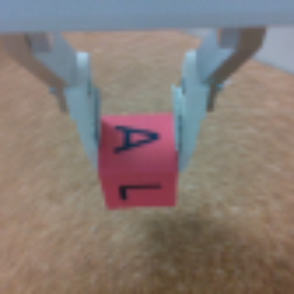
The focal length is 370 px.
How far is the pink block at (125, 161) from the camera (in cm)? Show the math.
True span ≈ 3.6 cm
Opposite edges: (98, 163), (175, 158)
Apparent span = sqrt((175 - 98)^2 + (163 - 158)^2) = 77 px
Depth = focal length * true span / apparent span = 370 * 3.6 / 77 = 17.3 cm
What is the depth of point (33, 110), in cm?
32.8
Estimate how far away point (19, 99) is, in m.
0.34
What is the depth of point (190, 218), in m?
0.23
